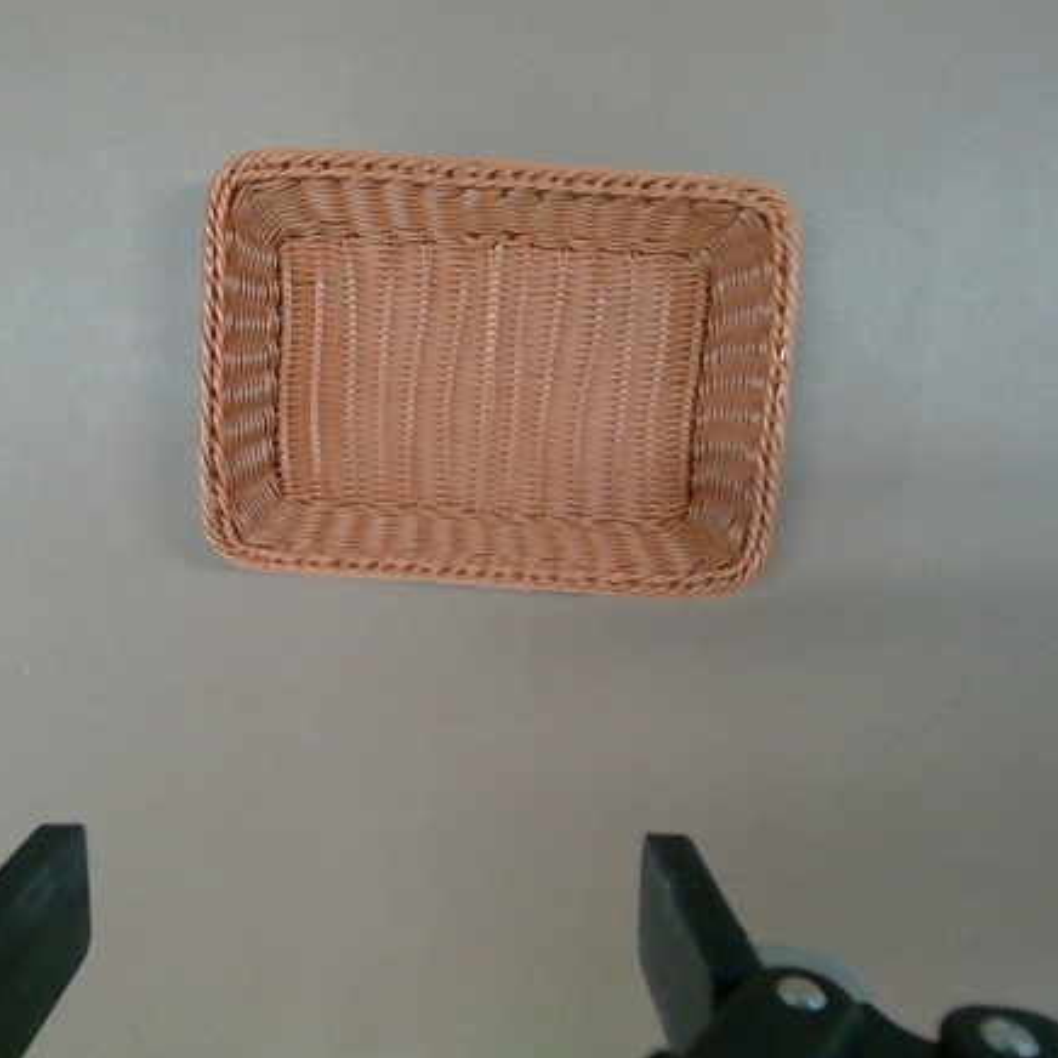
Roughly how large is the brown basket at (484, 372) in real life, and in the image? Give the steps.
True size ≈ 34.1 cm
Edges: (204, 353), (785, 393)
Size in pixels = √((785 - 204)² + (393 - 353)²) = 582 px
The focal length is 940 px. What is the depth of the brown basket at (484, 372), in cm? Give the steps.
Distance from the camera = focal length · true size / size in pixels = 940 · 34.1 / 582 = 55.1 cm
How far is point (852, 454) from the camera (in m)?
0.617
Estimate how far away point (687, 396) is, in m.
0.608
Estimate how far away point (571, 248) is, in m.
0.596
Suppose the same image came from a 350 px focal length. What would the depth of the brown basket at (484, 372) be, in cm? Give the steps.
Distance from the camera = focal length · true size / size in pixels = 350 · 34.1 / 582 = 20.5 cm
